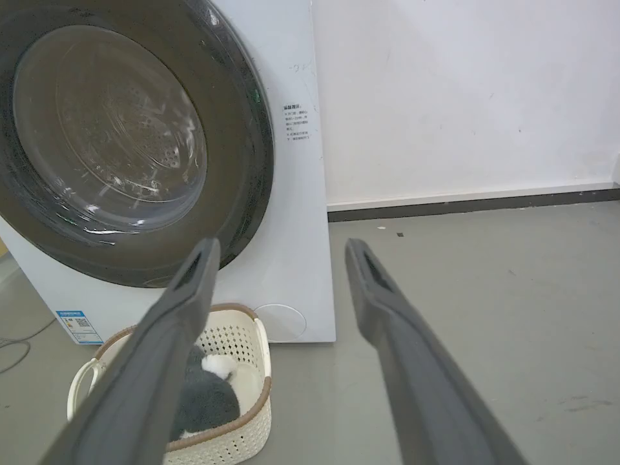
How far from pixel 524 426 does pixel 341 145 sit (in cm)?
75.2

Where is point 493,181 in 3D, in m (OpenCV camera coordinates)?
(0.558, -0.155, 1.018)

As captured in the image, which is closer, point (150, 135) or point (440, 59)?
point (150, 135)

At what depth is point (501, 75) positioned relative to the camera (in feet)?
2.82

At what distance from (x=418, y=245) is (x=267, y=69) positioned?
28.37 inches

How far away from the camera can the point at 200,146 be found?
1.500 ft

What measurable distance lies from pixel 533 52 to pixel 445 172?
0.36 m

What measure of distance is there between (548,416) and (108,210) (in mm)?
816

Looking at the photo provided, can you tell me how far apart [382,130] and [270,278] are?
592 millimetres

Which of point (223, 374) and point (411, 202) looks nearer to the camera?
point (223, 374)

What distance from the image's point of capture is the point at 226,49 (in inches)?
13.25

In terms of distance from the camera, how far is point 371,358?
65.1cm

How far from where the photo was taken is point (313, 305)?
1.961 feet

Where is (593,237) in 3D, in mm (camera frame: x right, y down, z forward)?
(763, 13, 904)

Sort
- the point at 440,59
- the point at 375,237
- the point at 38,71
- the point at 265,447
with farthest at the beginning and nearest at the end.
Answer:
the point at 375,237, the point at 440,59, the point at 265,447, the point at 38,71

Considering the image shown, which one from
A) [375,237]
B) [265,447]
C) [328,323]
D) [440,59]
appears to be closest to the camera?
[265,447]

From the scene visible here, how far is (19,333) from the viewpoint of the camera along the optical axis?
0.78 m

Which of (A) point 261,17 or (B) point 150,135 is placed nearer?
(A) point 261,17

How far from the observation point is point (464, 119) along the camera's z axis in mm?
917

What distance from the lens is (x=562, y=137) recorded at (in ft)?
3.12

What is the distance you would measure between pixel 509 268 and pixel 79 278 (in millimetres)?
983

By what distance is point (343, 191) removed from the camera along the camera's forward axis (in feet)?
3.40

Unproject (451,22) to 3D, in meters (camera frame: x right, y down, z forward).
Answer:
(0.347, -0.516, 0.794)
